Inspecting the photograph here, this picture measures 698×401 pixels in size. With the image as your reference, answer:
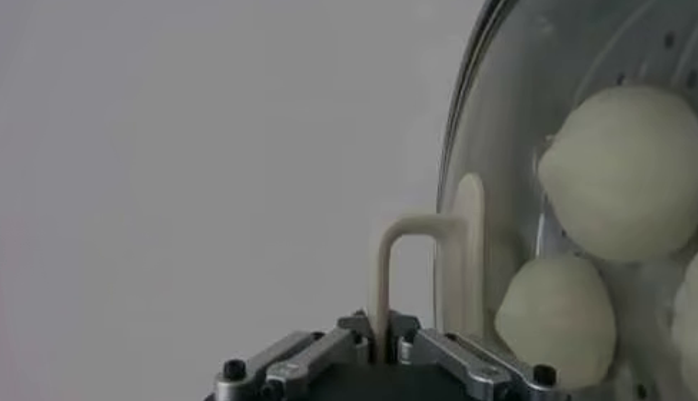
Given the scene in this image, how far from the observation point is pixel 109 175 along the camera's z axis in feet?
1.666

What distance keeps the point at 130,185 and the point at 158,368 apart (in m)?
0.194

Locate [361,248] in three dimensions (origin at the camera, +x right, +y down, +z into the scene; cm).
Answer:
(1.3, 5.2, 51.3)

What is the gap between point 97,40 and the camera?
1.717ft

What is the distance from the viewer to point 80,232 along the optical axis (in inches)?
19.69

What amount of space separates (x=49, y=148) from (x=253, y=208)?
228mm

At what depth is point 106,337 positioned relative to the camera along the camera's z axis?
0.489 m

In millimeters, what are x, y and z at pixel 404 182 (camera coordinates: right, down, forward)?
(61, -20, 522)

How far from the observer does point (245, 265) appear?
504 mm

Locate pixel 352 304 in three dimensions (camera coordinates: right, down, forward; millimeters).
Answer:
(4, 111, 506)

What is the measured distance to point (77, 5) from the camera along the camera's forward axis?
0.527m

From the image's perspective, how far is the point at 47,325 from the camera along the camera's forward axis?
48.8cm

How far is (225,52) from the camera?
0.530 meters

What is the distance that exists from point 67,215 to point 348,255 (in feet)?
0.986

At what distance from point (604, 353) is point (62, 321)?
1.636 ft

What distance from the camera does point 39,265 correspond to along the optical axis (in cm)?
49.4

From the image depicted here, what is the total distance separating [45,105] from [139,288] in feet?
0.736
